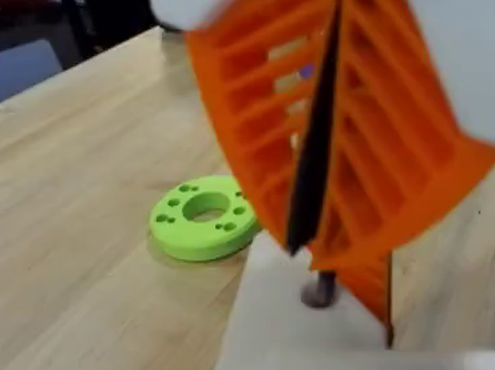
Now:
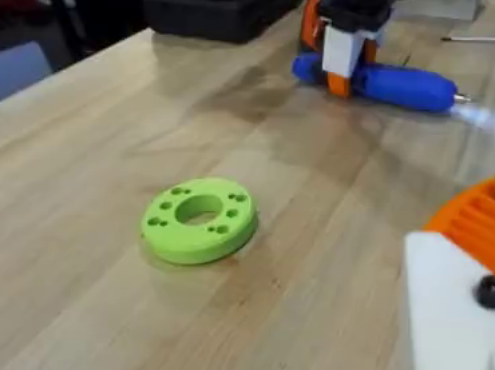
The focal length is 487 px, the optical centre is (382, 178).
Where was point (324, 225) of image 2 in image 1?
hidden
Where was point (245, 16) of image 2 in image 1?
hidden
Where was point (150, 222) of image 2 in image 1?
[158, 219]
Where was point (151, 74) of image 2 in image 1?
[160, 72]
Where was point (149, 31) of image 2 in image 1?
[157, 29]
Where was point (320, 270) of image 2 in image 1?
hidden
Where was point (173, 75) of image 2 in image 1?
[181, 73]
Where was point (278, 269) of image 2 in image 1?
hidden
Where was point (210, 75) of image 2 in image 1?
hidden
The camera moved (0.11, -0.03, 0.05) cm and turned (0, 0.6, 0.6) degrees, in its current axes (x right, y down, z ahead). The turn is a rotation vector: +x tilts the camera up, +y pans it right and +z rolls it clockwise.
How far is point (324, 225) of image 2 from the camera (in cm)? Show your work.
Match in image 1: hidden, so can't triangulate
Depth ~ 41.5 cm
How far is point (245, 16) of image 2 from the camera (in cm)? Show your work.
Match in image 1: hidden, so can't triangulate
Depth ~ 70.5 cm
